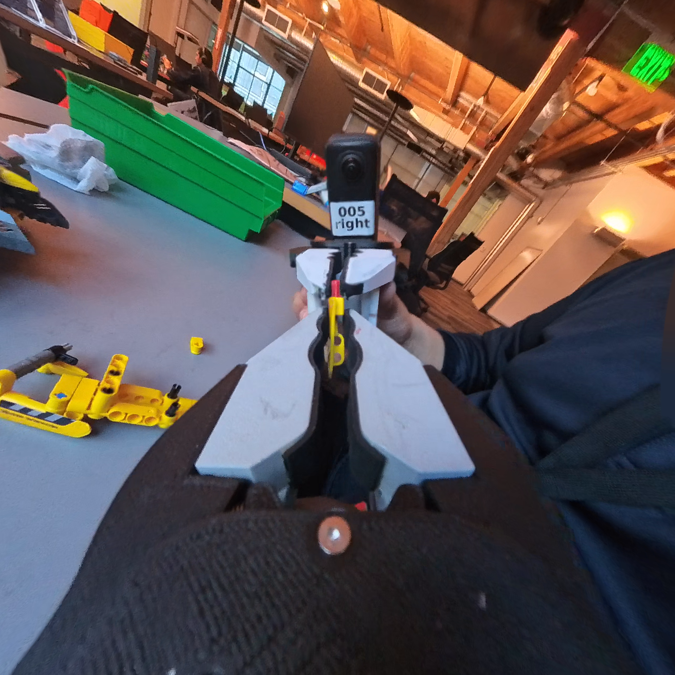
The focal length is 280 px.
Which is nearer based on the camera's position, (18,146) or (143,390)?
(143,390)

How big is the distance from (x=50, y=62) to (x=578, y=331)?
236.9 cm

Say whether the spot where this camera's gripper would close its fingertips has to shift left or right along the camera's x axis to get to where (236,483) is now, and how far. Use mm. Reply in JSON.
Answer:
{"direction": "left", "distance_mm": 22}

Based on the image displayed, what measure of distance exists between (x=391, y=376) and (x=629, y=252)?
259.40 inches

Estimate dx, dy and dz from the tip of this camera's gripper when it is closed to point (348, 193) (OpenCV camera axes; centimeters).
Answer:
(1.0, -10.9, 9.2)

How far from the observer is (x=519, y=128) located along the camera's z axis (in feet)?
10.31

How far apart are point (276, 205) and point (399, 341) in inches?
18.72

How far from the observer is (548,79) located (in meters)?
2.87

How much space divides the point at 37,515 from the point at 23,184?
202 millimetres

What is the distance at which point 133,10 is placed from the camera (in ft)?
14.85

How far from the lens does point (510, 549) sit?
50 mm

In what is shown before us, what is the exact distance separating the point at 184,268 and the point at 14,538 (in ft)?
0.89

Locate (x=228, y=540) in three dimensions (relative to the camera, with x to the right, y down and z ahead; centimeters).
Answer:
(-1.9, 3.5, 4.9)

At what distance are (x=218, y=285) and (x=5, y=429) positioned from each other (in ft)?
0.75

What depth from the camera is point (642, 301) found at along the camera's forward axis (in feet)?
0.74

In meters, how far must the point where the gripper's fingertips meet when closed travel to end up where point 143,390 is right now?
0.12

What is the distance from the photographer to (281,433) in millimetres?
72

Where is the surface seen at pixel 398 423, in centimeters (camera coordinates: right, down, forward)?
(1.6, 2.3, 7.5)

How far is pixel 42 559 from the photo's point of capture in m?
0.11

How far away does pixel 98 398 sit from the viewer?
142 millimetres

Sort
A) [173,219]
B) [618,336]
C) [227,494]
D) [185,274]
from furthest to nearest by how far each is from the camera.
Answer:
[173,219]
[185,274]
[618,336]
[227,494]

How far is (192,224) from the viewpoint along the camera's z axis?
17.30 inches

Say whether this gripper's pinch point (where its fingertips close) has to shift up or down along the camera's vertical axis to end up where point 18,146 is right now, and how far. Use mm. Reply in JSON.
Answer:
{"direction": "up", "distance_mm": 201}

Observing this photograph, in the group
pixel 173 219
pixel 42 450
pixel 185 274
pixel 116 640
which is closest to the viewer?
pixel 116 640

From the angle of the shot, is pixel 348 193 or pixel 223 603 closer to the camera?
pixel 223 603

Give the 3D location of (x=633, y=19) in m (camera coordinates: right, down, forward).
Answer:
(2.658, -2.853, 2.544)

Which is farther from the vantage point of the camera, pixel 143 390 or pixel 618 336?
pixel 618 336
